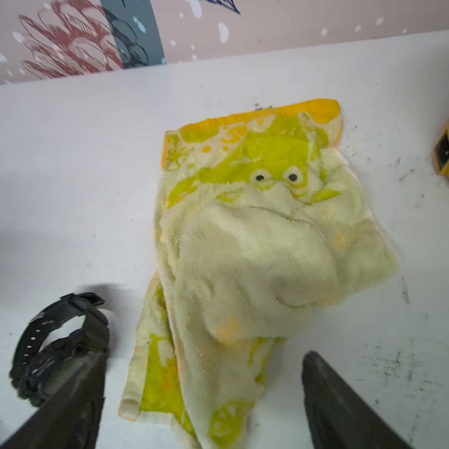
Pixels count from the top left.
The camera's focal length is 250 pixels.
You're trying to reach the cloth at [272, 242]. Move left or right? Format: JSON

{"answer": "right"}

Tell me whether the jaws would still fall short of the cloth once pushed 20 centimetres along their axis. Format: JSON

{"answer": false}

